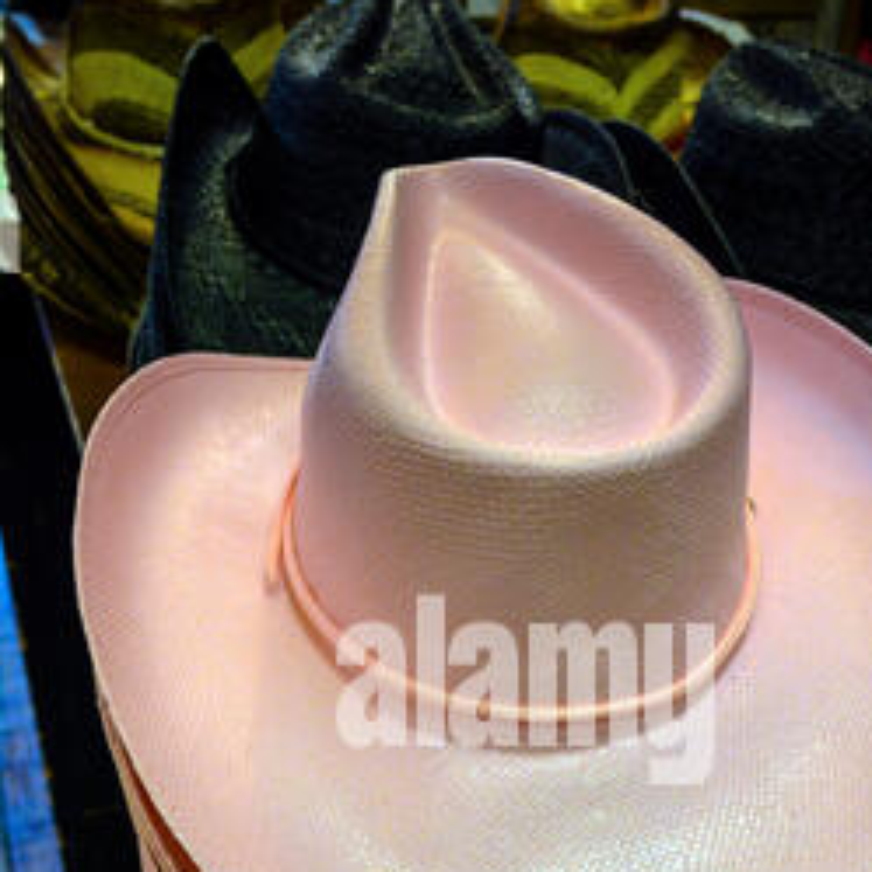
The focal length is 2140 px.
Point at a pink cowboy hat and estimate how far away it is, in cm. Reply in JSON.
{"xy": [527, 513], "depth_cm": 69.7}
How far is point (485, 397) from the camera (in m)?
0.733
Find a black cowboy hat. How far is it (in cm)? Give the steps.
Position in the image: (330, 166)
Opposite edges: (155, 243), (646, 138)
Apparent size = sqrt((646 - 155)^2 + (243 - 138)^2) = 502 px
True size ≈ 23.5 cm
Depth = focal length * true size / apparent size = 2140 * 23.5 / 502 = 100.2 cm
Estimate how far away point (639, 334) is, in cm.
75.6
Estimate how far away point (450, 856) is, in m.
0.713
